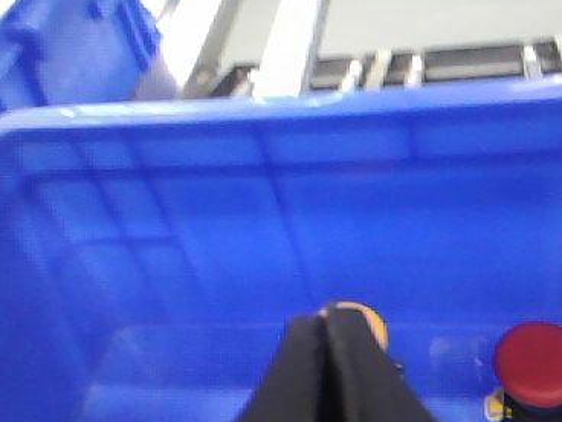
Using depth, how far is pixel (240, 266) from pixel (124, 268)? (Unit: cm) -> 6.9
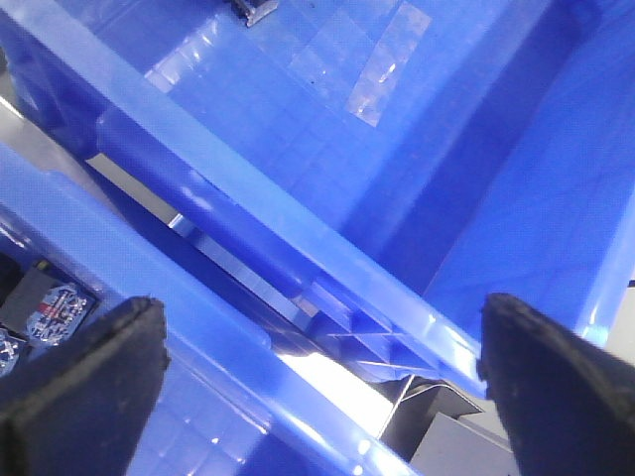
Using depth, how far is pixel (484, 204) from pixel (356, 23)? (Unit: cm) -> 18.1
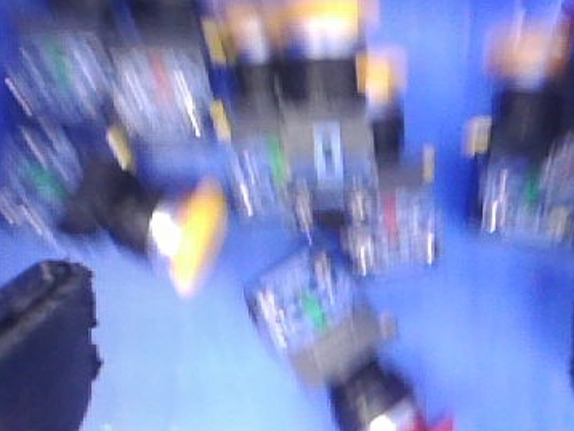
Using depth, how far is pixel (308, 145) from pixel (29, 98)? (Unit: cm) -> 9.8
